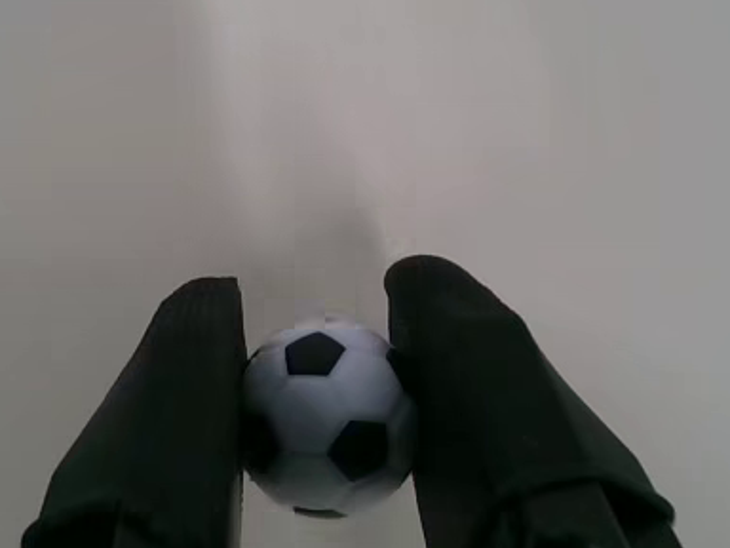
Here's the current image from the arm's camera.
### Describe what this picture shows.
A small black and white soccer ball is held between the dark fingers of a gripper, in front of a plain pale surface.

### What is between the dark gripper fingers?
A toy soccer ball

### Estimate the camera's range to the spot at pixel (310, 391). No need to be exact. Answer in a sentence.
I'd estimate 0.08 meters.

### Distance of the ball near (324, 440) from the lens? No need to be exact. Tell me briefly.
0.08 meters.

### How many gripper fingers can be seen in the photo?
Two gripper fingers

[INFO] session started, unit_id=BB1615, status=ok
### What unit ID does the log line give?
The unit ID in the log line is BB1615.

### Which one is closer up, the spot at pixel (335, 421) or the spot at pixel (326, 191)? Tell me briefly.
The spot at pixel (335, 421), by the look of it.

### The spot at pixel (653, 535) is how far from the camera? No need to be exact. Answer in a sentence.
The spot at pixel (653, 535) sits about 0.07 meters away.

